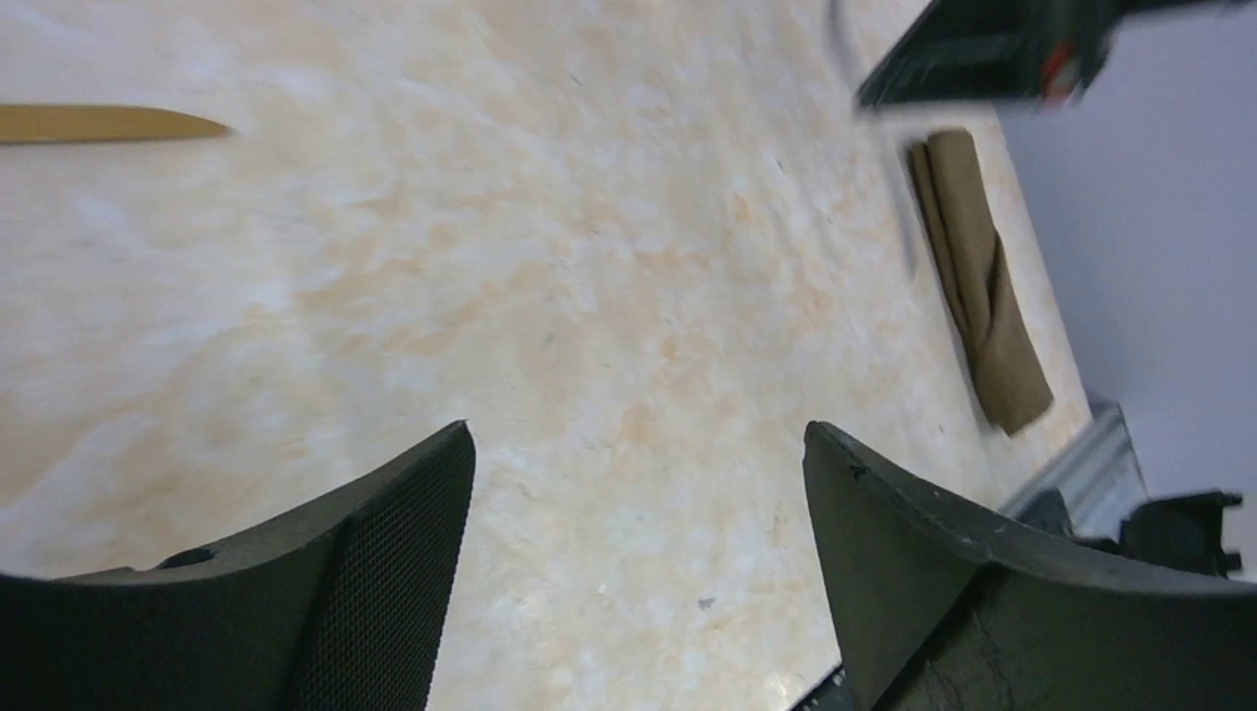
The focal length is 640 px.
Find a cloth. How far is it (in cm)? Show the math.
Pixel: (967, 245)
Edges: (933, 135), (1024, 427)
Apparent span = sqrt((1024 - 933)**2 + (427 - 135)**2) = 306 px
True span ~ 24.6 cm
Distance = focal length * true span / apparent span = 640 * 24.6 / 306 = 51.5 cm
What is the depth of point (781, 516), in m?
0.368
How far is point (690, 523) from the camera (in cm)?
32.9
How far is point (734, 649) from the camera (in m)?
0.331
